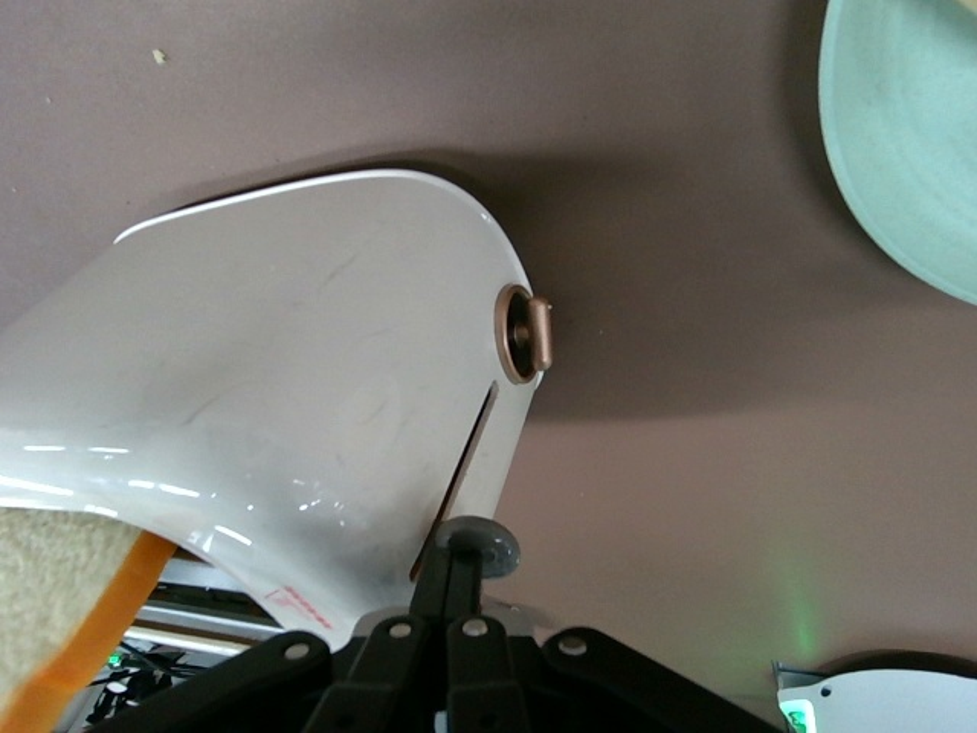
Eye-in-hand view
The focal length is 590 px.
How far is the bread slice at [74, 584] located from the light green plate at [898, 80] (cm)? About 29.2 cm, straight-line.
